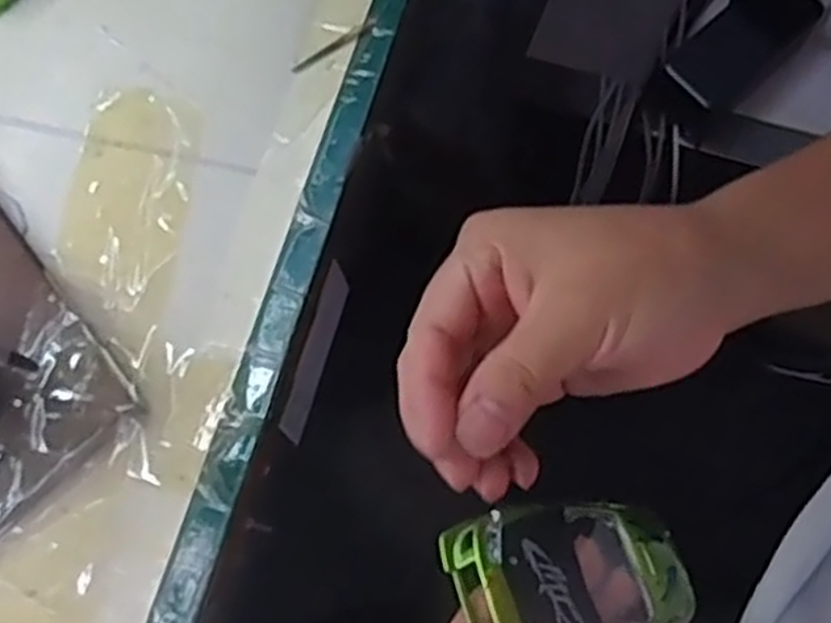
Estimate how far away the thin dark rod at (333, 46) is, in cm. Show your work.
Opposite edges: (292, 73), (374, 22)
True span ≈ 4.3 cm
Span in pixels = sqrt((374 - 292)^2 + (73 - 22)^2) = 97 px
Focal length ≈ 900 px
Depth = focal length * true span / span in pixels = 900 * 4.3 / 97 = 39.9 cm
